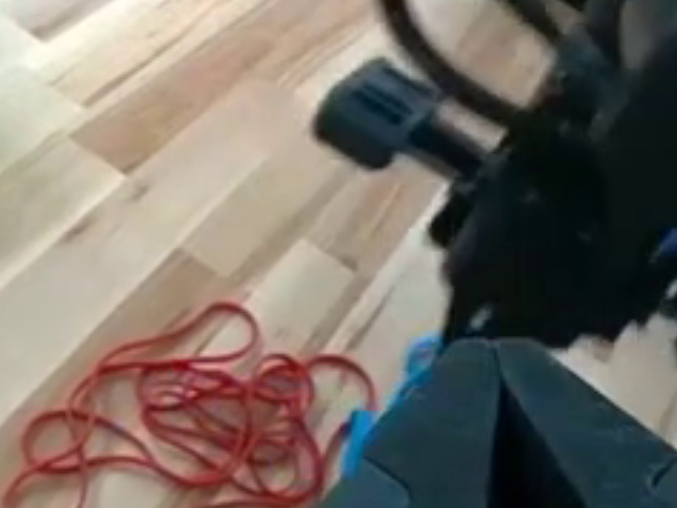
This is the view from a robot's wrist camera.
The point at 118,486 sits 388 millimeters from the camera.
From the point at 55,281 to the point at 118,486 it is 103 millimeters.
The depth of the point at 224,486 is 401 millimeters.
From where the picture was taken, the point at 121,303 is about 439 millimeters away.
The point at 121,303 lies at a distance from the point at 224,486 of about 99 millimeters.
Between the point at 598,446 and the point at 335,321, the distance is 394 millimeters.
